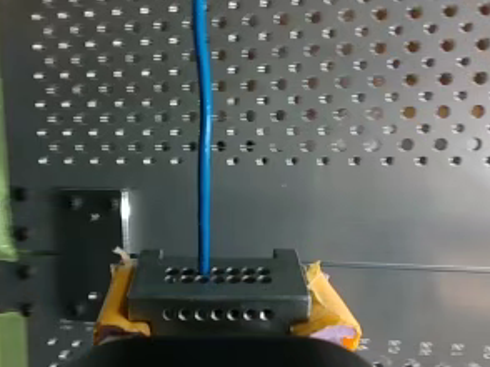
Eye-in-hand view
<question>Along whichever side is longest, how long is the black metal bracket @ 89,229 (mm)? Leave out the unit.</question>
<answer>96</answer>
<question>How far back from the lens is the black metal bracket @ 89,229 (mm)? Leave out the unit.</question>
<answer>367</answer>
